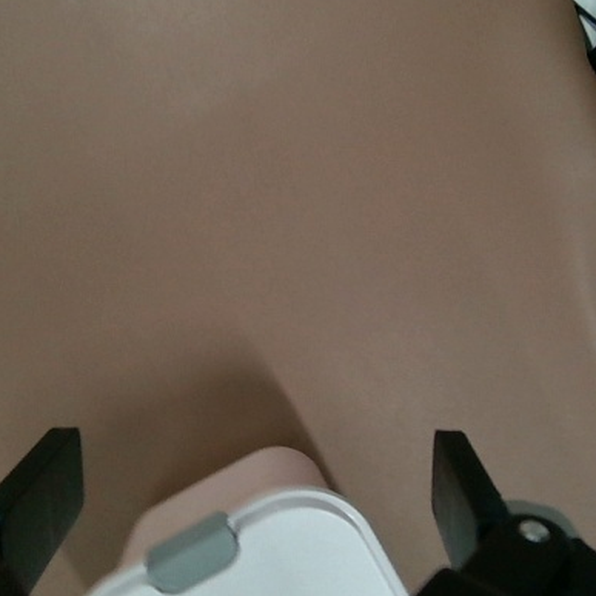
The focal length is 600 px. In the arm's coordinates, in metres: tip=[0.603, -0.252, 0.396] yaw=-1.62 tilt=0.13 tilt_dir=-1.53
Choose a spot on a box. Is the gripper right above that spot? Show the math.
Box: at (281, 553)
Spot straight below the gripper: (229, 270)
Offset right in the picture: about 0.029 m
Offset up in the picture: about -0.188 m
Picture right, in the arm's axes = (cos(yaw), sin(yaw)) = (cos(-1.62), sin(-1.62)) = (-0.049, -0.999)
Picture up, in the arm's axes = (-sin(yaw), cos(yaw)) = (0.999, -0.049)
Move = offset right * picture right + offset up * picture up = 0.029 * (-0.049, -0.999) + (-0.188) * (0.999, -0.049) = (-0.189, -0.020) m
New position = tip + move = (0.603, -0.252) + (-0.189, -0.020) = (0.414, -0.272) m
Distance to move = sqrt((-0.189)^2 + (-0.020)^2) = 0.190 m
Lined up (within 0.02 m)? 0.190 >= 0.02, so no
